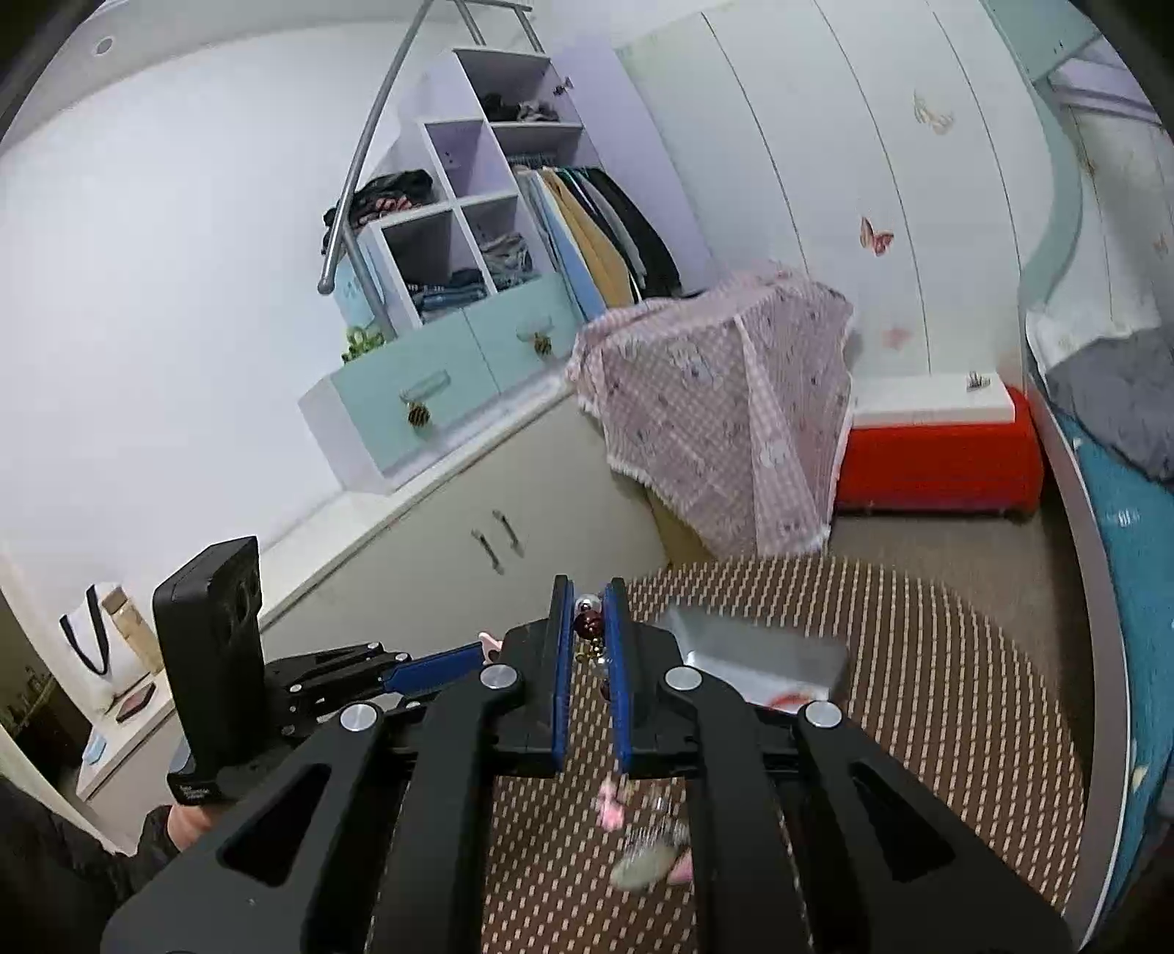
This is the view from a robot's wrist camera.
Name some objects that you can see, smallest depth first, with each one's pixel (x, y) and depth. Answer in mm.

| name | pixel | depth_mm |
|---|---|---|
| pink hair clip | [610, 813] | 249 |
| pink checkered cloth | [730, 403] | 964 |
| green plant | [361, 341] | 1009 |
| hanging jacket | [662, 279] | 1425 |

